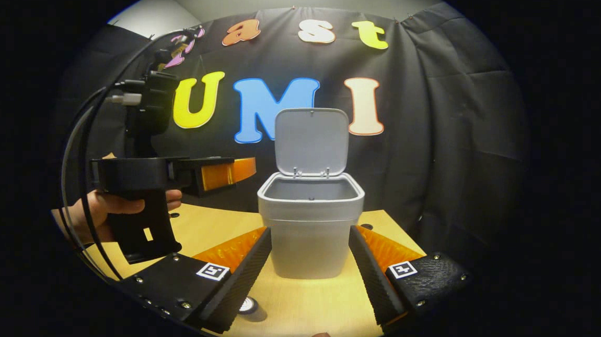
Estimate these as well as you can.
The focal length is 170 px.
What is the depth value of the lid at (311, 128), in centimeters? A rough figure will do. About 43 centimeters
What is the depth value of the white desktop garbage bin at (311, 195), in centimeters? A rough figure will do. About 47 centimeters
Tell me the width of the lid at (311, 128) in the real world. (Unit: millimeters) About 197 millimeters
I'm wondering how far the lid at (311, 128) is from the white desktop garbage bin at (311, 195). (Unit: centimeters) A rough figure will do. About 22 centimeters
